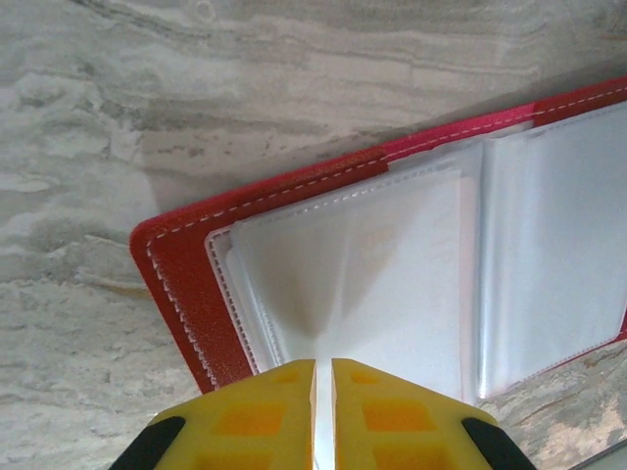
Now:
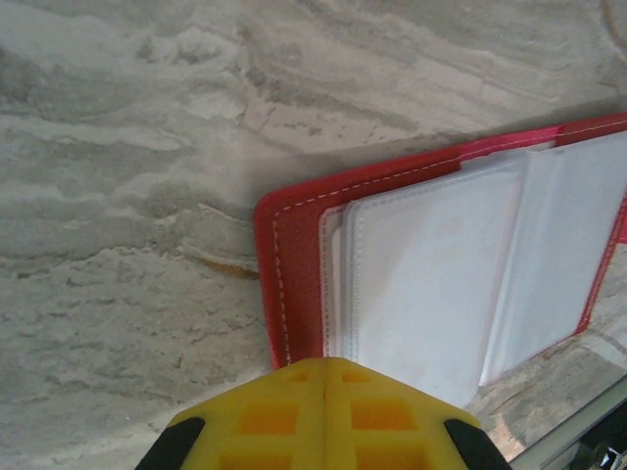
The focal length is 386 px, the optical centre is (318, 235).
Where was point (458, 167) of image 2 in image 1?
[386, 168]
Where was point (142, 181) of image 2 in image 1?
[21, 221]
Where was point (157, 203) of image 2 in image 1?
[42, 238]
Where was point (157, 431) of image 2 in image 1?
[102, 436]
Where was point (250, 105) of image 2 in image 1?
[113, 137]
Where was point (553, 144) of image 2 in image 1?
[529, 125]
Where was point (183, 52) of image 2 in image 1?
[26, 98]
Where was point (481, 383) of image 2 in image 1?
[482, 394]
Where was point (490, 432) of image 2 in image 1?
[520, 443]
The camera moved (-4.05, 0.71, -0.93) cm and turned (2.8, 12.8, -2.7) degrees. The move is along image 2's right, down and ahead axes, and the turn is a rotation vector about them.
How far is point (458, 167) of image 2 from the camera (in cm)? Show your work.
Same point in image 1: (386, 168)
Lens distortion: small
Corrected for the turn = (386, 168) rotated by (-2.8, -12.8, 2.7) degrees = (301, 189)
Shift in x = 301 − 458 = -157 px
Pixels from centre = 301 − 318 = -17 px
Depth = (focal length × move right − pixels from centre × move ahead) / shift = (386 × (-4.05) − (-17) × (-0.93)) / (-157) = (-1563.3 − 15.81) / (-157) = -1579.11 / (-157) = 10.1 cm
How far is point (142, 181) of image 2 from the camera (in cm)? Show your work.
Same point in image 1: (21, 221)
Lens distortion: small
Corrected for the turn = (21, 221) rotated by (-2.8, -12.8, 2.7) degrees = (-147, 219)
Shift in x = -147 − 142 = -289 px
Pixels from centre = -147 − 318 = -465 px
Depth = (focal length × move right − pixels from centre × move ahead) / shift = (386 × (-4.05) − (-465) × (-0.93)) / (-289) = (-1563.3 − 432.45) / (-289) = -1995.75 / (-289) = 6.9 cm
